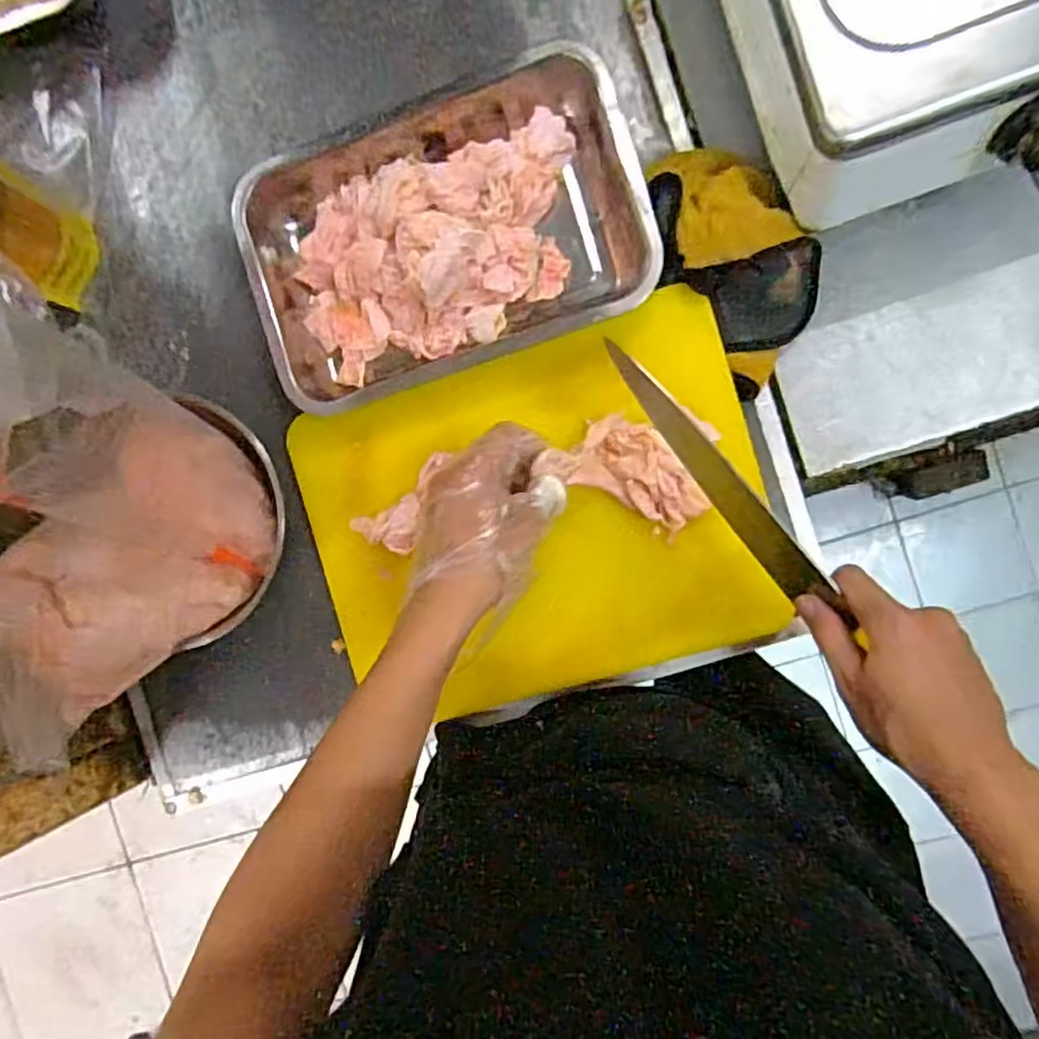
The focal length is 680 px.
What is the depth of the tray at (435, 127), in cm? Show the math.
Edge pixels: (250, 295), (639, 156)
Real span ≈ 32.3 cm
Span in the image = √((639 − 250)² + (295 − 156)²) = 413 px
Distance from the camera = focal length × real span / span in the image = 680 × 32.3 / 413 = 53.2 cm
